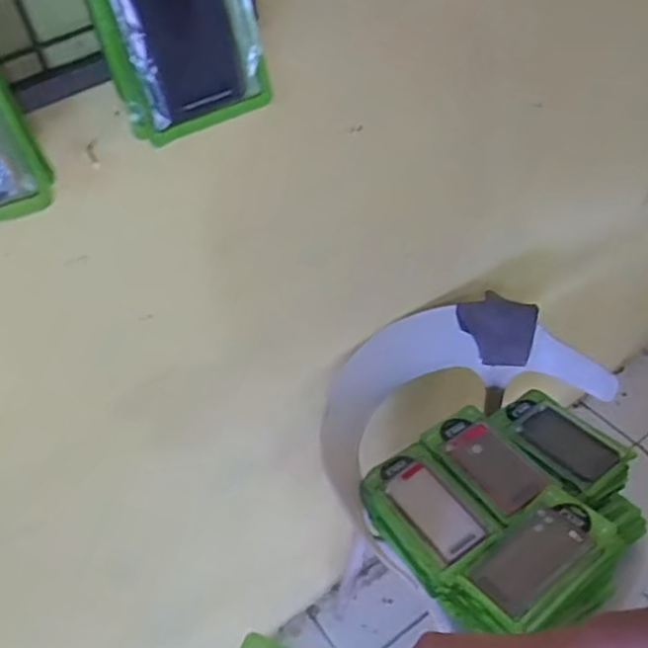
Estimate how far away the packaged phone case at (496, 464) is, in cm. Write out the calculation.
Endpoints: (443, 420), (529, 505)
Real size ≈ 18.9 cm
Size in pixels = sqrt((529 - 443)^2 + (505 - 420)^2) = 121 px
Focal length ≈ 690 px
Distance = focal length * real size / size in pixels = 690 * 18.9 / 121 = 107.8 cm
